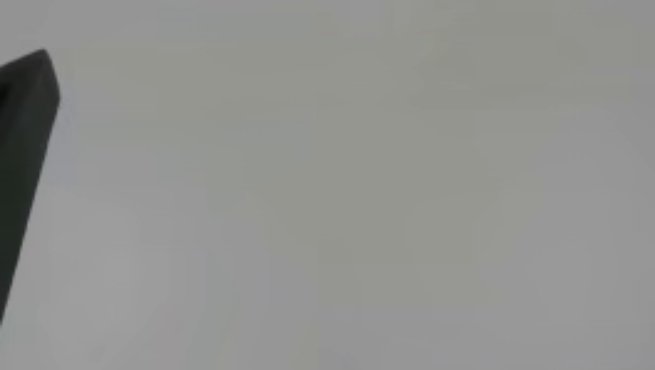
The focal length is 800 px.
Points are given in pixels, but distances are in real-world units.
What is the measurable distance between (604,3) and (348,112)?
147 millimetres

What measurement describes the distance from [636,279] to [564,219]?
31mm

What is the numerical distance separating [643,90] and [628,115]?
0.063ft

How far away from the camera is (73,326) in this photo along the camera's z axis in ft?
0.849

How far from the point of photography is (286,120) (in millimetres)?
322

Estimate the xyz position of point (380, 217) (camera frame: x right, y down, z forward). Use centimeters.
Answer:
(1.9, 1.1, 29.0)

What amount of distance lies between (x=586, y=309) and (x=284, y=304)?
0.098 metres

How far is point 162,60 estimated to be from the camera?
34.6 cm

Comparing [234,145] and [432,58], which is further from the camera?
[432,58]

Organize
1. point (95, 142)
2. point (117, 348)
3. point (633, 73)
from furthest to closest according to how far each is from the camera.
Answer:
1. point (633, 73)
2. point (95, 142)
3. point (117, 348)

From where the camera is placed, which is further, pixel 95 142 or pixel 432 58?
pixel 432 58

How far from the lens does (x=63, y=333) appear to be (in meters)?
0.257

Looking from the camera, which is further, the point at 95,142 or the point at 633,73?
the point at 633,73

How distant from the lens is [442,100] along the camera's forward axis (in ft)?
1.090

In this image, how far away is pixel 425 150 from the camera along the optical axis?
313 mm

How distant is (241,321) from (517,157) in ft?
0.410

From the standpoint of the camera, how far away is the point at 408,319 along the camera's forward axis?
0.863ft

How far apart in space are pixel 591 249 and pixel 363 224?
79 millimetres

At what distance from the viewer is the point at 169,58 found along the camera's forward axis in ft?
1.140

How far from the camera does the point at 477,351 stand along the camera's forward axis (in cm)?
25.6

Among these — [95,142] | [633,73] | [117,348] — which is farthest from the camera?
[633,73]

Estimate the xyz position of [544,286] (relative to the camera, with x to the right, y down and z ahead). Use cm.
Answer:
(7.2, 3.3, 27.2)

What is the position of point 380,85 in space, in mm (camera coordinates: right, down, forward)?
(22, -42, 337)
